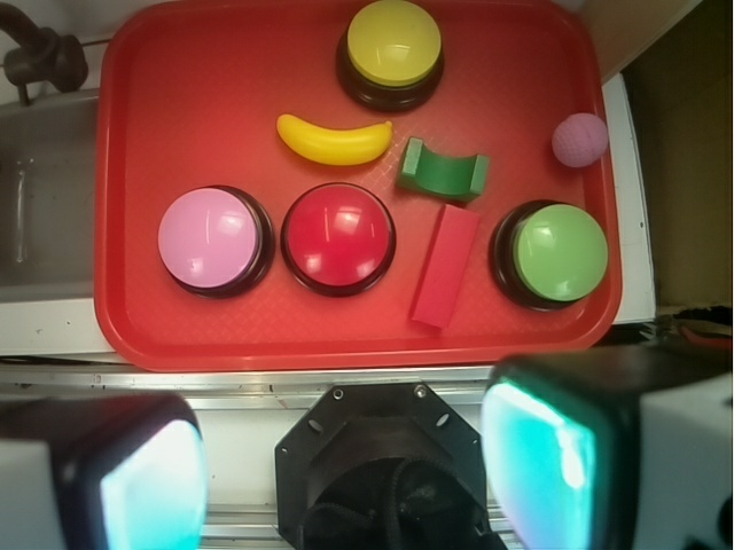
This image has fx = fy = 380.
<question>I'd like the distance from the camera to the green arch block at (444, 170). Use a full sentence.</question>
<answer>Along the camera's viewing axis, the green arch block at (444, 170) is 29.0 centimeters out.</answer>
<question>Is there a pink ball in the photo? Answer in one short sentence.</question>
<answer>Yes, there is a pink ball.</answer>
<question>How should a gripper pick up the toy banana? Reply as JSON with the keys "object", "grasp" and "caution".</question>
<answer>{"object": "toy banana", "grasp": "close the fingers across its middle, from either side of the curve", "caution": "grip gently, as its smooth rounded surface may slip or roll"}</answer>
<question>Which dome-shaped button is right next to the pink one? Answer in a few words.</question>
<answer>The red button</answer>
